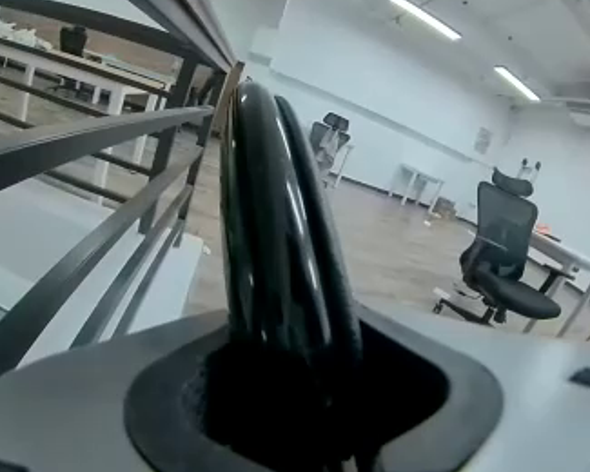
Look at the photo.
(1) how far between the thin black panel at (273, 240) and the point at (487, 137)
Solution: around 692 centimeters
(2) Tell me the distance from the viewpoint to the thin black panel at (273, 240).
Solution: around 8 centimeters
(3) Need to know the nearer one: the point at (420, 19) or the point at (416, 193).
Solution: the point at (420, 19)
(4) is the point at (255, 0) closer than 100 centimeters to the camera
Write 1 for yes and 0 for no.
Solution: 0
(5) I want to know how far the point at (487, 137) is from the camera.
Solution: around 506 centimeters
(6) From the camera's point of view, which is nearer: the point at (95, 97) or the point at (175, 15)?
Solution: the point at (175, 15)
